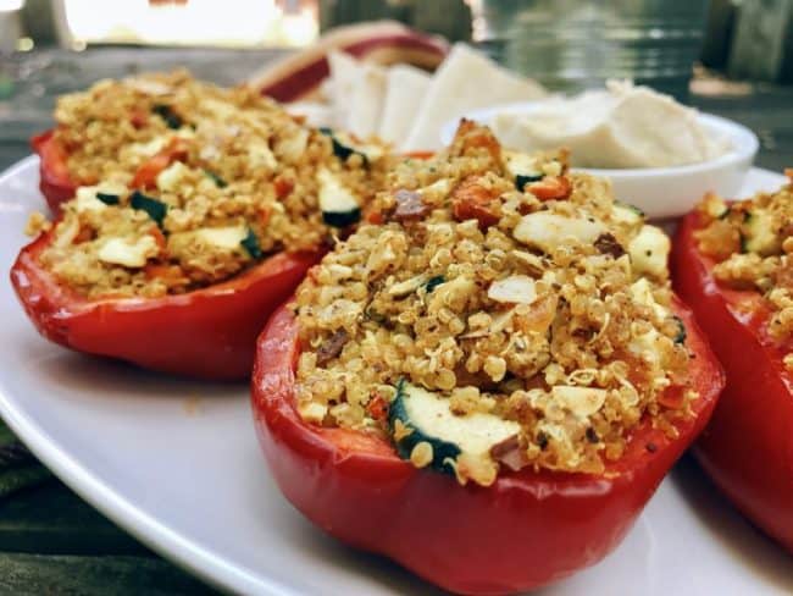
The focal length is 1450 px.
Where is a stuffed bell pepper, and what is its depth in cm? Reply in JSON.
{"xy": [183, 220], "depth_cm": 36.5}
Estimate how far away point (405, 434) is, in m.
0.288
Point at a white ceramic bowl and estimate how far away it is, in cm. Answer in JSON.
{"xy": [660, 180], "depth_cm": 40.7}
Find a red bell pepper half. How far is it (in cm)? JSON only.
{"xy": [162, 321], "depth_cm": 35.6}
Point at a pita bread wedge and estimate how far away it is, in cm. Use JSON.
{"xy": [465, 94], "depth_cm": 51.6}
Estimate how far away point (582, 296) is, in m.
0.303
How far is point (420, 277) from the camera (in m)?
0.319
